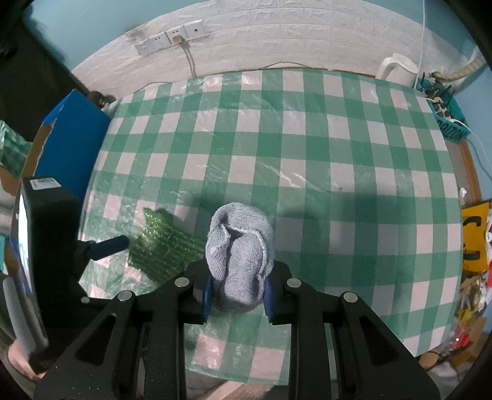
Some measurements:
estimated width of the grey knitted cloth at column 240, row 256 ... 34 millimeters
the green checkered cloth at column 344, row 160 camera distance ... 200 millimeters
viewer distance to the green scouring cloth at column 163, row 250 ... 199 millimeters
